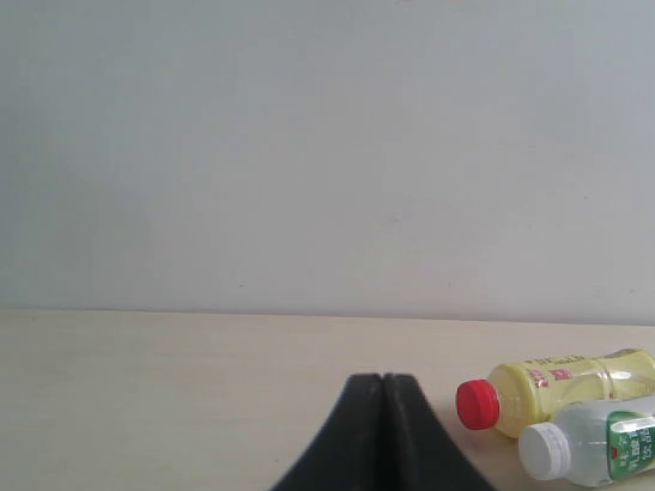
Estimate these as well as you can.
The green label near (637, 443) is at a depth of 45 cm.
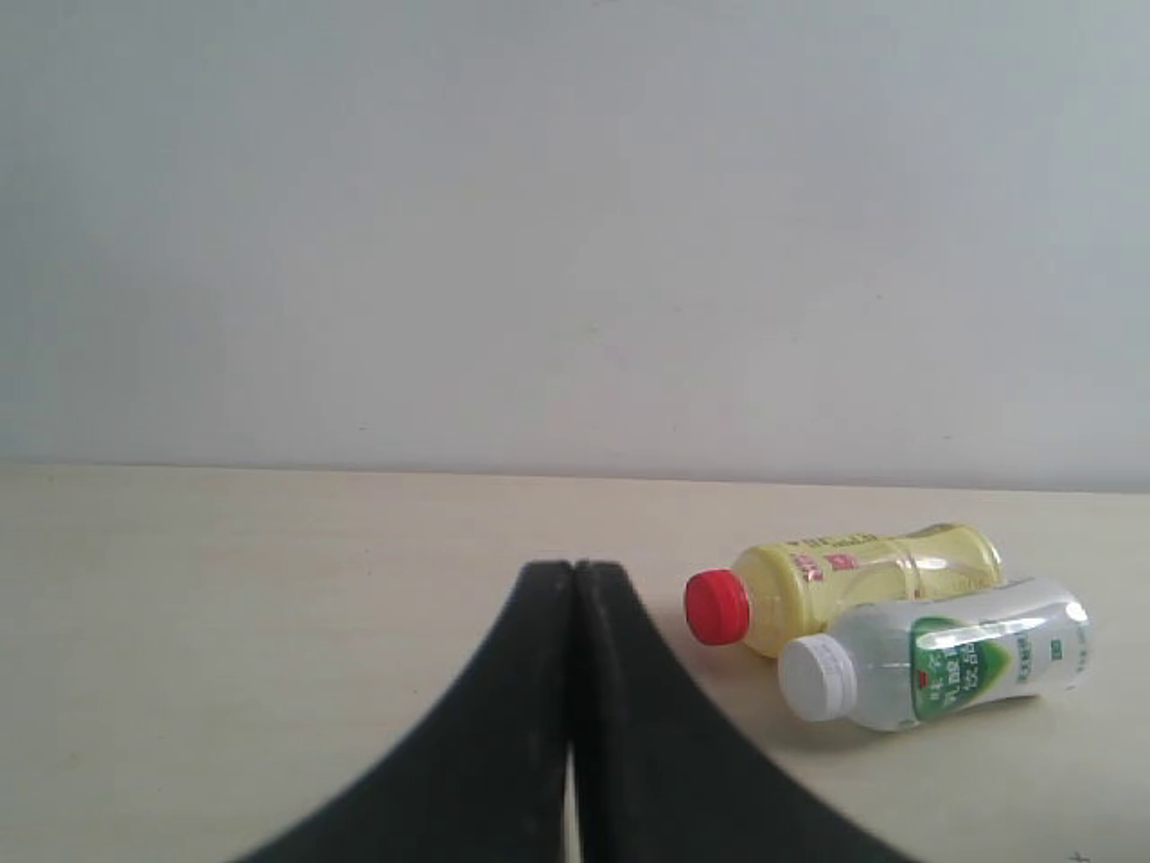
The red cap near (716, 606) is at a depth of 49 cm.
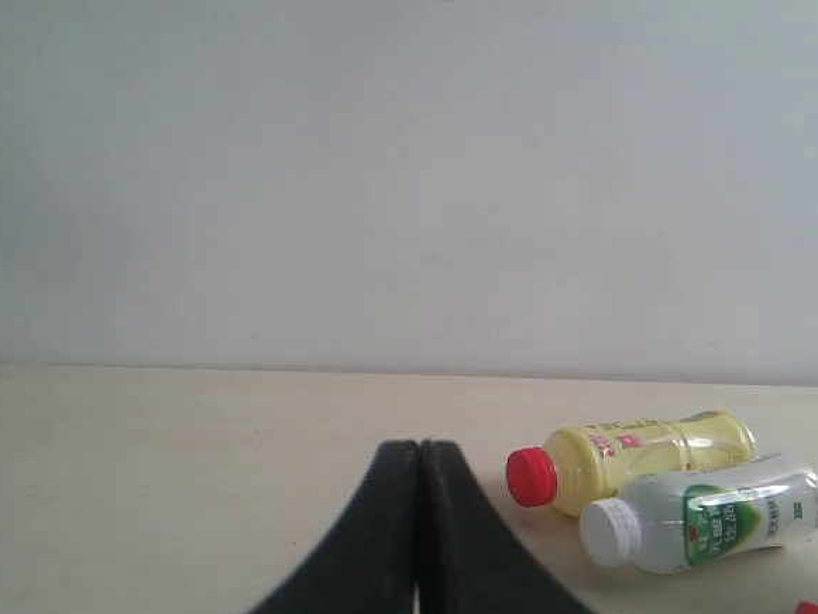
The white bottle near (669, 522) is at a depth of 44 cm.
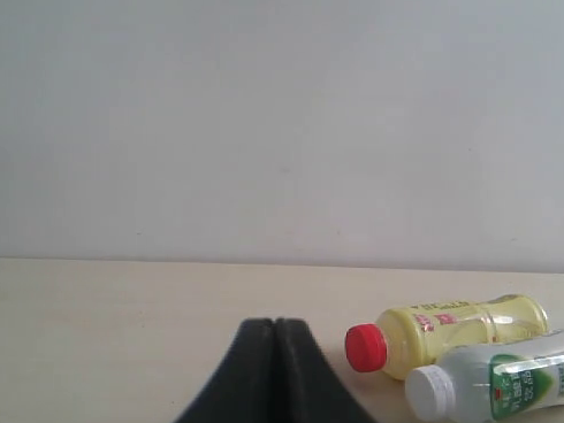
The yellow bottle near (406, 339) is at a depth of 49 cm.
